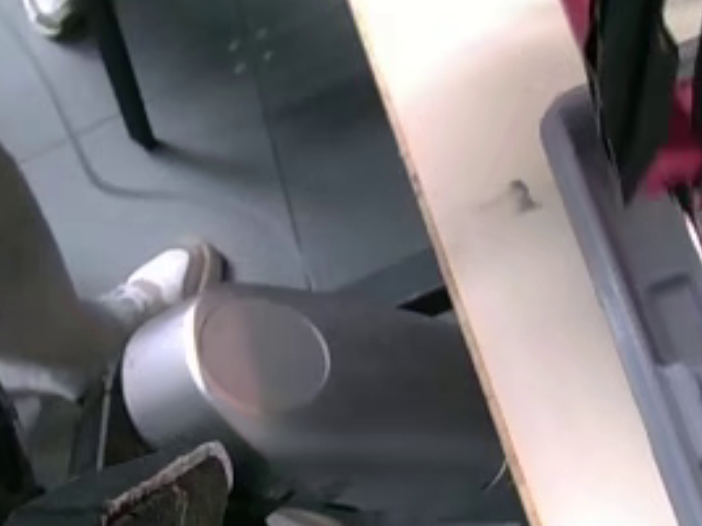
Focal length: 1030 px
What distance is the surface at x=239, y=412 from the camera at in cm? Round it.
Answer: 42 centimetres
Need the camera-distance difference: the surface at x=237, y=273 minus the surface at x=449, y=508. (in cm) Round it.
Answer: 82 centimetres
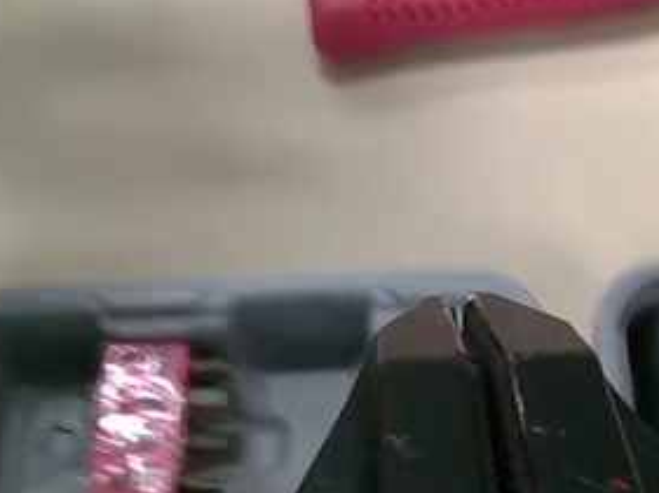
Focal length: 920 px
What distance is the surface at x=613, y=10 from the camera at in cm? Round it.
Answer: 23 centimetres
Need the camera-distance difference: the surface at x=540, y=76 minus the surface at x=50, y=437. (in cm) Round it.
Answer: 4 centimetres
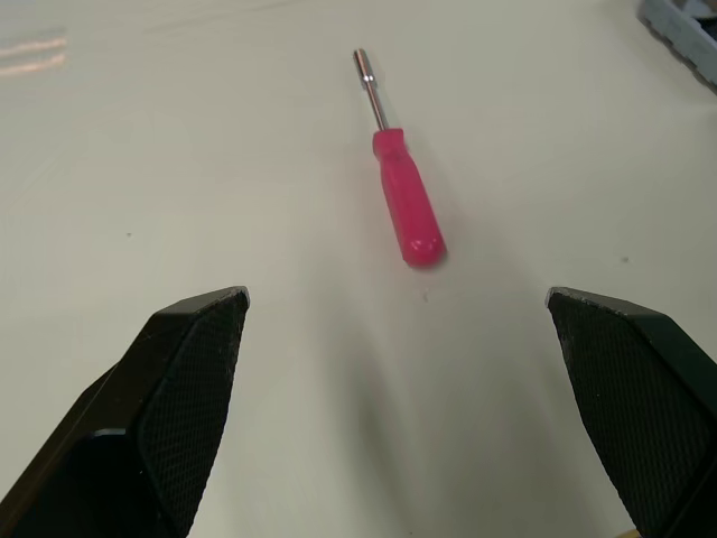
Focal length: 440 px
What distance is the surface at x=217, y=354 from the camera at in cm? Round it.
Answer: 8 centimetres
